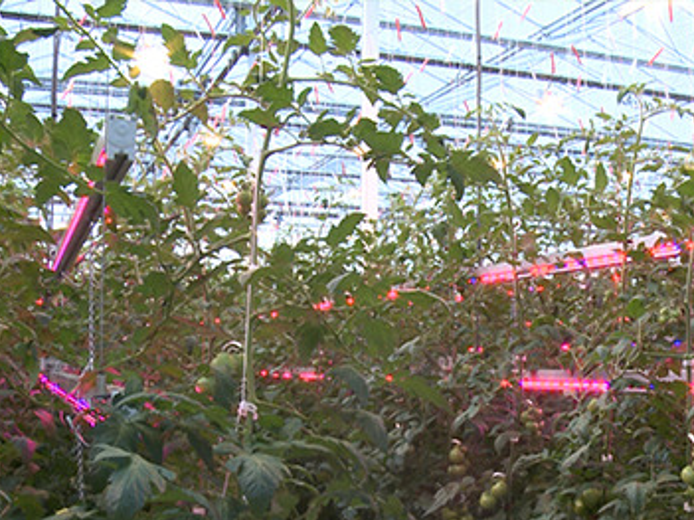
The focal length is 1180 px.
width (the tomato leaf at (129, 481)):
0.11 m
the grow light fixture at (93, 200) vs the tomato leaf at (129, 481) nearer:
the tomato leaf
